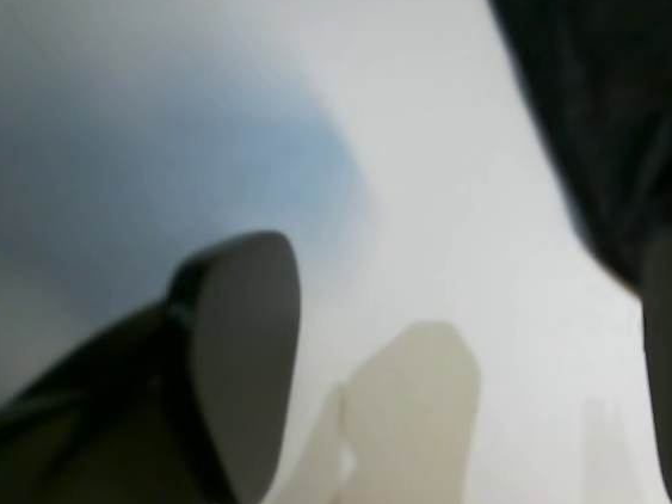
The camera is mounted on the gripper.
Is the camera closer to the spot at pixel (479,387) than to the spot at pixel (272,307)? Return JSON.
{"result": false}
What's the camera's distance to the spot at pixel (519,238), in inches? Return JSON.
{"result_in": 6.6}
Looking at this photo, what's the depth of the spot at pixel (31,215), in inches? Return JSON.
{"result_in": 6.7}
